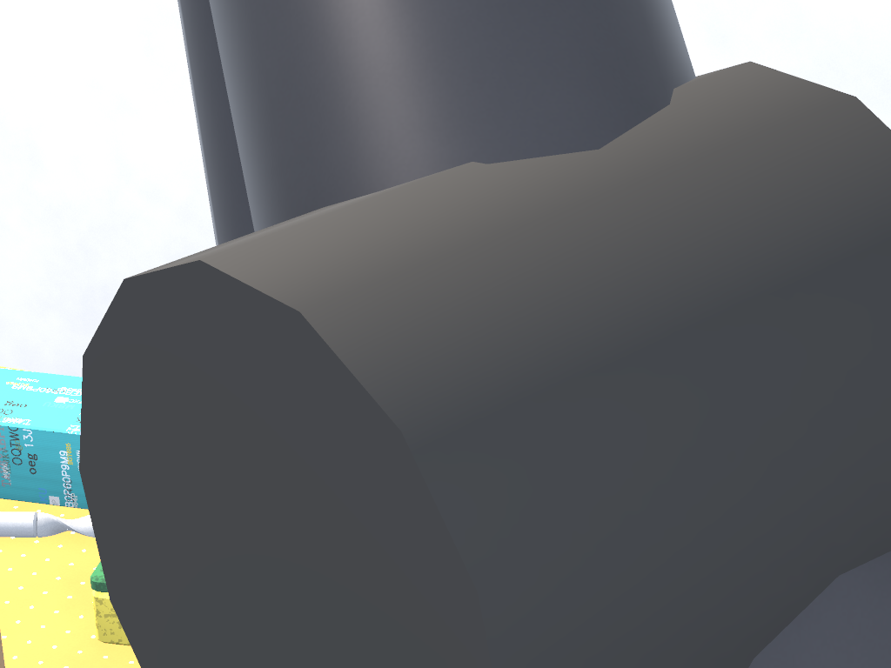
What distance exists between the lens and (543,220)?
360mm

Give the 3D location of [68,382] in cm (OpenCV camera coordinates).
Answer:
(-16.1, 2.1, 105.8)

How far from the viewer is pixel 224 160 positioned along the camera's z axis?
2.072ft

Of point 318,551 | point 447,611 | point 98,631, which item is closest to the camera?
point 447,611

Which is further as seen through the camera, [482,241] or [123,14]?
[123,14]

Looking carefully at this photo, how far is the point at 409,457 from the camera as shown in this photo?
0.325 m

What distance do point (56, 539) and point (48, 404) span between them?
61 mm

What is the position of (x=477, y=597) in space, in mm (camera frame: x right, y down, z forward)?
(4, 34, 324)

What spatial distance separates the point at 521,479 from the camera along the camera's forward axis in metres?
0.332

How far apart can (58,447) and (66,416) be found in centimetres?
1.5

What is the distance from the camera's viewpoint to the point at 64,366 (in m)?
1.584

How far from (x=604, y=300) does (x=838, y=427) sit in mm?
41

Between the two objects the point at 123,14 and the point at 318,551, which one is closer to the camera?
the point at 318,551

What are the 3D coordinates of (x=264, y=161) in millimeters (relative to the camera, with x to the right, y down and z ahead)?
(-30, -29, 410)

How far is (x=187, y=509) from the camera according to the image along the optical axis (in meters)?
0.377

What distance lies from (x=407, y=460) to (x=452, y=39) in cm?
9.1

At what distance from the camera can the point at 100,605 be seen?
0.937 m

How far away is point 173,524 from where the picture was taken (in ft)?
1.255

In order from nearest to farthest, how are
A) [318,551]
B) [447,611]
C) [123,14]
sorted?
[447,611], [318,551], [123,14]

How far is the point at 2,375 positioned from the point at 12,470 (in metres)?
0.050

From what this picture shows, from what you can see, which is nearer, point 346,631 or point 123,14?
point 346,631

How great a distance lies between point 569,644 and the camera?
1.097 feet

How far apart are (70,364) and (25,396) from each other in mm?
537
